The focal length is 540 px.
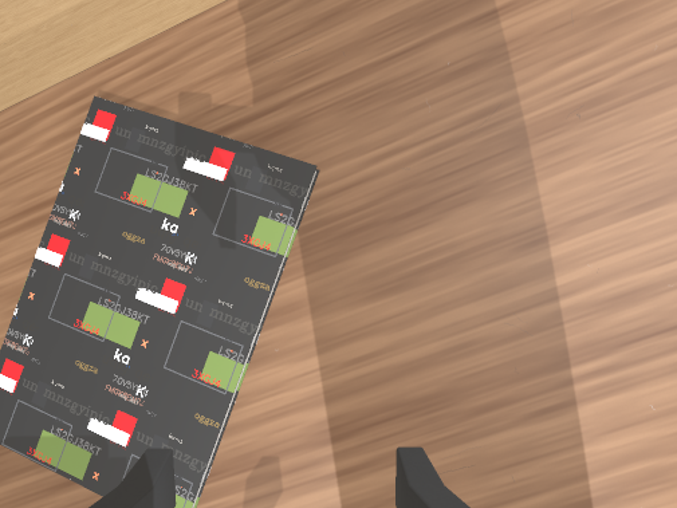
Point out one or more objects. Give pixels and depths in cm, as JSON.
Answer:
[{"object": "book", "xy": [144, 300], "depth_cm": 33.4}]

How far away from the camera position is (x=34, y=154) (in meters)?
0.371

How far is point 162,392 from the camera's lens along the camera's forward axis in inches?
12.79

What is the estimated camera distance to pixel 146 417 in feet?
1.064

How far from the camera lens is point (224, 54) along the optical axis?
1.176ft

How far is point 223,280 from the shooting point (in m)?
0.328

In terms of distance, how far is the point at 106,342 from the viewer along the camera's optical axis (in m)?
0.334

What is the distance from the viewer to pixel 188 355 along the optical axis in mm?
325

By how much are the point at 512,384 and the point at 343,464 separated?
109 mm

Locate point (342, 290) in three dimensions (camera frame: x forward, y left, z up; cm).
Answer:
(32.7, -0.2, -2.3)

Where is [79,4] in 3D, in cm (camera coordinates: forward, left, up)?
(143.5, 69.9, 66.9)

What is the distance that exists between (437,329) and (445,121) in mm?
125

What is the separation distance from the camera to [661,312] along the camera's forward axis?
0.987 feet
